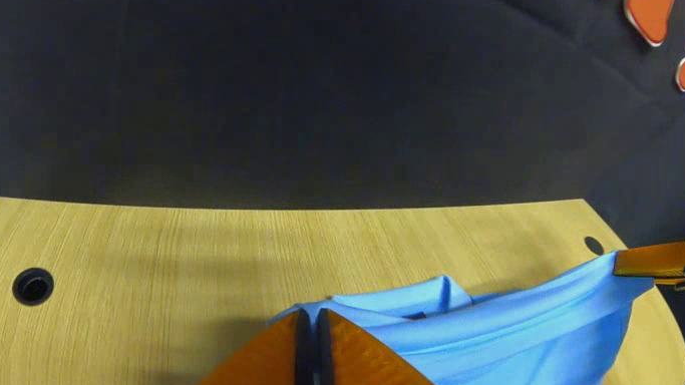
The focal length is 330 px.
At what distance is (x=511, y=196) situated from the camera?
1.481 ft

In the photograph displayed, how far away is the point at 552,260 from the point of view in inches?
16.07

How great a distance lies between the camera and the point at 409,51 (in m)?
0.217

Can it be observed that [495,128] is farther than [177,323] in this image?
Yes

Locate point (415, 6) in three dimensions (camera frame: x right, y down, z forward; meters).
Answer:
(0.054, -0.145, 0.185)

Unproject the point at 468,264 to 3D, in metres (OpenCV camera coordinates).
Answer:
(0.161, 0.103, 0.376)

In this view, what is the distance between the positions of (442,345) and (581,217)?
0.485 metres

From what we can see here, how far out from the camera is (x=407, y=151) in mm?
315

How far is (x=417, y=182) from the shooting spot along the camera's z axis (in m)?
0.366

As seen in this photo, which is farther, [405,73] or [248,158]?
[248,158]

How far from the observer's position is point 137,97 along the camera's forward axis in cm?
20.2

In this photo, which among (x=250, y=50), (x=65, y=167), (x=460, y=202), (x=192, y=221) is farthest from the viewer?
(x=460, y=202)

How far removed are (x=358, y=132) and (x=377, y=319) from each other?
192 millimetres

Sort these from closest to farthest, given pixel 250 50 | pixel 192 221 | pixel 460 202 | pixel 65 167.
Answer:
pixel 250 50, pixel 65 167, pixel 192 221, pixel 460 202

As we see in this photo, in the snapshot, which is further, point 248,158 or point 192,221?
point 192,221

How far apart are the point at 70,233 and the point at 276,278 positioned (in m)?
0.255

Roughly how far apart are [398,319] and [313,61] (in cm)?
25.9

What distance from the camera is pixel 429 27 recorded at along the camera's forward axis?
0.660 feet

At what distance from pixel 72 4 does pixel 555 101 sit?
45.5cm

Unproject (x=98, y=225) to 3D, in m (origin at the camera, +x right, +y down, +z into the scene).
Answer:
(-0.284, 0.047, 0.296)

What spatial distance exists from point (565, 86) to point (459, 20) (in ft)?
0.565

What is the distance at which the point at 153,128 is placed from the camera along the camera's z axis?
0.749 feet

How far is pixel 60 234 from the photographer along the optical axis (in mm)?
266
